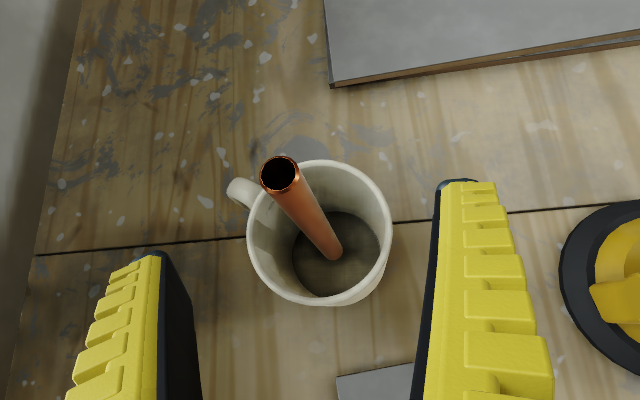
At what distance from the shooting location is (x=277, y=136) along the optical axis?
1.065 feet

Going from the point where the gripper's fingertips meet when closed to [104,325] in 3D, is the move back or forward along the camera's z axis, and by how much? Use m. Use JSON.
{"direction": "back", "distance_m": 0.040}

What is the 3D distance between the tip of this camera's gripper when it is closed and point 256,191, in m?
0.088

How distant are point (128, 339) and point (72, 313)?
0.272 m

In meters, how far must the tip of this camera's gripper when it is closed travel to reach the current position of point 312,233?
0.047

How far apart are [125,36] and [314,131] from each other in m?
0.247

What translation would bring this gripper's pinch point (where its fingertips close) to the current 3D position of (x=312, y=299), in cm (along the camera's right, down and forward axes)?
(0.1, 3.1, 4.4)

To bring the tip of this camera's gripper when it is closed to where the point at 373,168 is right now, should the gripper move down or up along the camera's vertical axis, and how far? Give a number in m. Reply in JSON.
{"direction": "up", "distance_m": 0.045}

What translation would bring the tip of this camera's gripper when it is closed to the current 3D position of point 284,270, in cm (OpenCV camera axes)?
(-1.9, 2.9, 10.5)

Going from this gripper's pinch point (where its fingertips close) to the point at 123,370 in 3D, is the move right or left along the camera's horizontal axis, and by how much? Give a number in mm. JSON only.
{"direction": "left", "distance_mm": 39}

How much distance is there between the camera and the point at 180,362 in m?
0.095

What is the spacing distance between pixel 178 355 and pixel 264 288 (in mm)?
191

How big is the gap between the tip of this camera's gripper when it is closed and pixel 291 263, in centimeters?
14.0

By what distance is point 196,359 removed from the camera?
0.115 meters

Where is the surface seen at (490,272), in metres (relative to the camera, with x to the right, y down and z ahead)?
(0.038, 0.016, 0.080)

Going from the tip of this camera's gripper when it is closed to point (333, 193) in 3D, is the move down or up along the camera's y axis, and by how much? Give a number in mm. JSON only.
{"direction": "up", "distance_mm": 23}

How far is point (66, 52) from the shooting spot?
0.518m

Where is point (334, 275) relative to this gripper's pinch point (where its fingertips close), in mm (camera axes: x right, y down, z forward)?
(16, 38, 133)

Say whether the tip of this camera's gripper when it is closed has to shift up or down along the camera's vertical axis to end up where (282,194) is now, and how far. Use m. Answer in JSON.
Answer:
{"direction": "up", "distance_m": 0.021}

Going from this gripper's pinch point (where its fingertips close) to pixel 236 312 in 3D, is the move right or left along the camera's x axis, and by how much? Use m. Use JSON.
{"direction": "left", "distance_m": 0.060}
